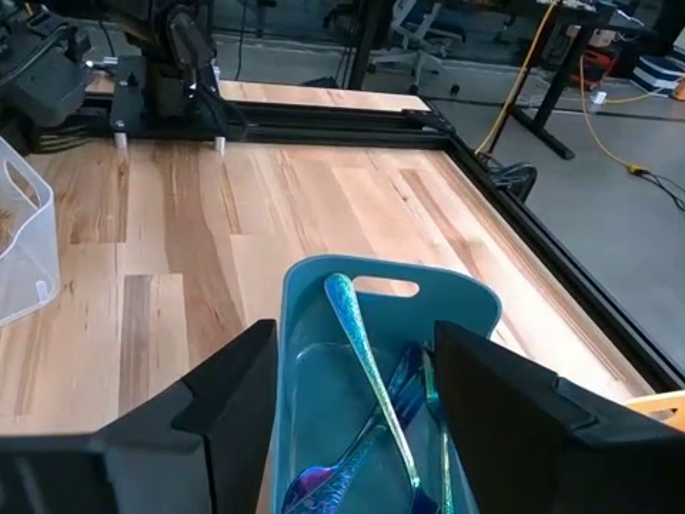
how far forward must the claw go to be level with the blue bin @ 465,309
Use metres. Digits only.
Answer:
0.186
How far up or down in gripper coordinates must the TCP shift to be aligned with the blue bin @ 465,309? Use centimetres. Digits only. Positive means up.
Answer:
-8.9
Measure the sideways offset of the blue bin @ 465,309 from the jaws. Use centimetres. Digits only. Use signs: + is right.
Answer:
9.0
